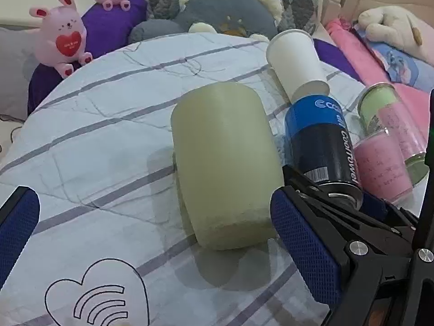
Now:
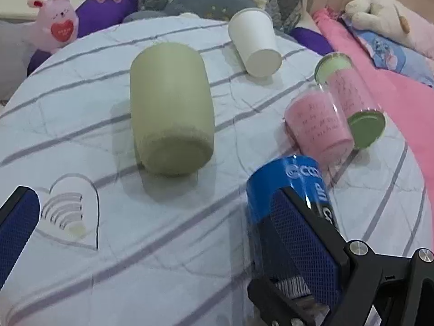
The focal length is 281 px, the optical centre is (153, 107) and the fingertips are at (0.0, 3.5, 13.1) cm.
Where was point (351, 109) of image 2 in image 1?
[407, 151]
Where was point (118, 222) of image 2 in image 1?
[172, 317]
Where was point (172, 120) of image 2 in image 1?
[237, 188]
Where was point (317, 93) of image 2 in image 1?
[380, 135]
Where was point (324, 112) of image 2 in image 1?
[391, 158]
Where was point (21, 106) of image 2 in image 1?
[30, 156]
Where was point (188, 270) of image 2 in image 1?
out of view
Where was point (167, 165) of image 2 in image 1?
[228, 241]
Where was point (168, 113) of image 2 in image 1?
[232, 178]
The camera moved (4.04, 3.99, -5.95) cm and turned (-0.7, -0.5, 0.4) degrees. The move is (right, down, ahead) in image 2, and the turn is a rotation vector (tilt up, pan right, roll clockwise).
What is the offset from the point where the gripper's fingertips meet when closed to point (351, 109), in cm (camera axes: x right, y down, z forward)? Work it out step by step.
In image 1: (407, 151)
Lens distortion: too large to triangulate
Depth ~ 25.5 cm
Right of the camera ~ 22.1 cm
Down from the camera ~ 0.1 cm
Offset = (right, down, depth) - fingertips = (22.1, 0.1, 25.5) - (0.0, 3.5, 13.1) = (22.1, -3.4, 12.4) cm
Between the fingers? no
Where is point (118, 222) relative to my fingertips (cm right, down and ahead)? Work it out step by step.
In image 1: (172, 317)
Lens distortion: too large to triangulate
Depth ~ 19.7 cm
Right of the camera ~ -2.6 cm
Down from the camera ~ 8.6 cm
Offset = (right, down, depth) - fingertips = (-2.6, 8.6, 19.7) - (0.0, 3.5, 13.1) = (-2.6, 5.1, 6.6) cm
Between the fingers? no
